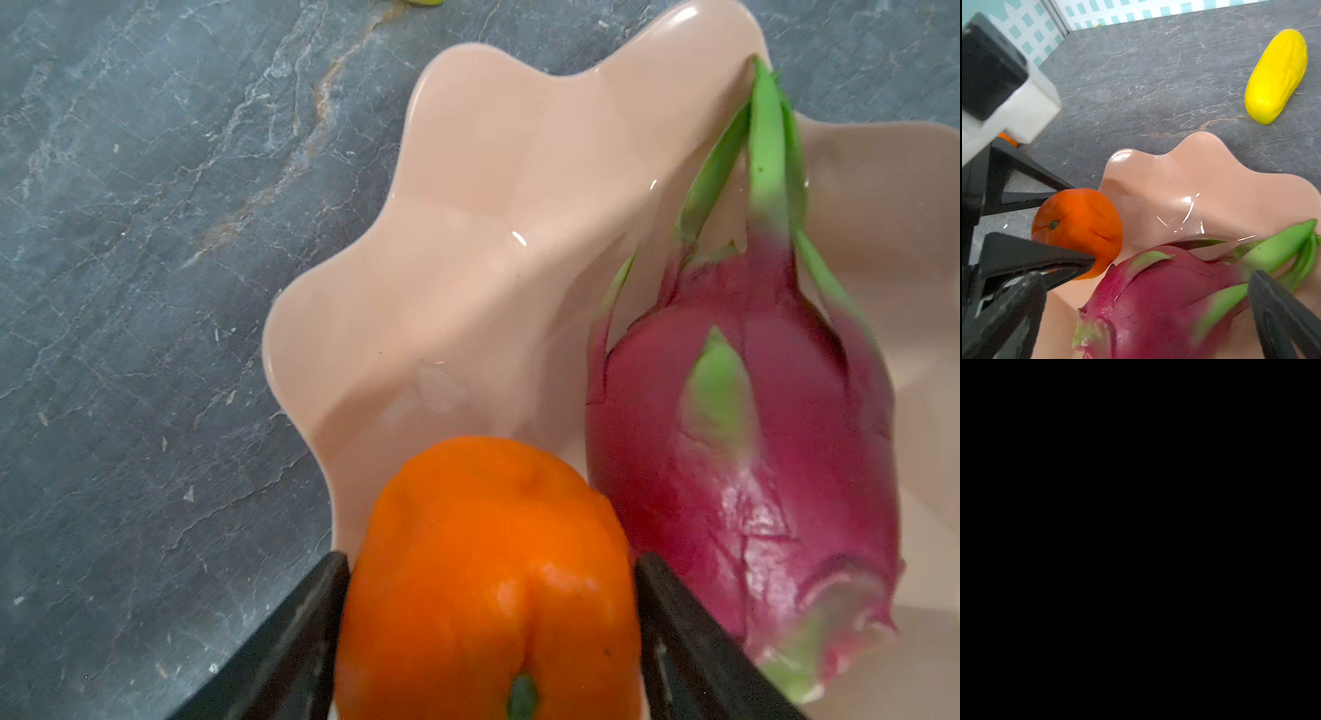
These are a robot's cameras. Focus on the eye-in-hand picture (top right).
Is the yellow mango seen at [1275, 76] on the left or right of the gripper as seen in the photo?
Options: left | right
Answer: right
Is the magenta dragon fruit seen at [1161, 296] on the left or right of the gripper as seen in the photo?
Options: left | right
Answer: right
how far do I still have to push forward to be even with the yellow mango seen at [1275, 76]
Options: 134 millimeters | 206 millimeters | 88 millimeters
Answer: 206 millimeters
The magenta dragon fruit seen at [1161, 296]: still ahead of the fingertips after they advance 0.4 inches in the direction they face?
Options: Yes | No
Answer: Yes
